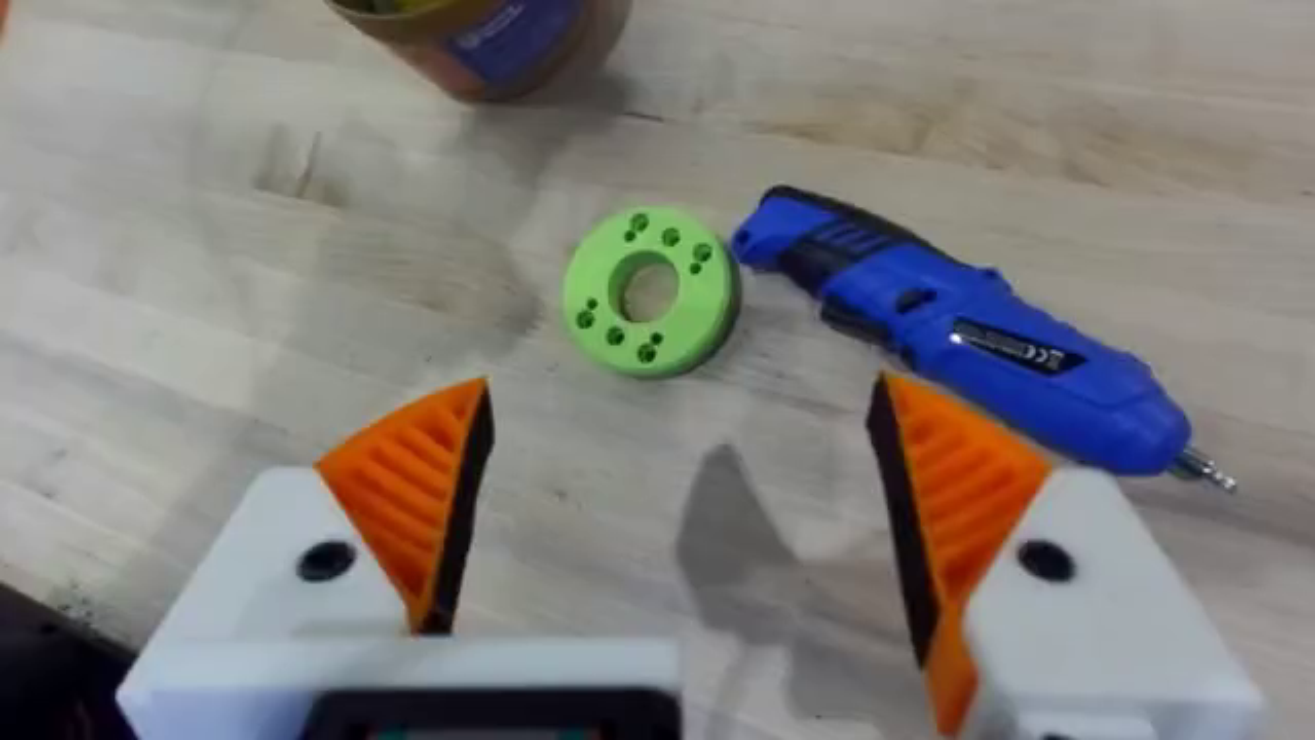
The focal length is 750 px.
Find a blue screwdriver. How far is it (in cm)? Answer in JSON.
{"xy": [933, 307], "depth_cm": 31.9}
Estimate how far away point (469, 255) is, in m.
0.435
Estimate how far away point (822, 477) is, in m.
0.358
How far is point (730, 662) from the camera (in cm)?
35.3
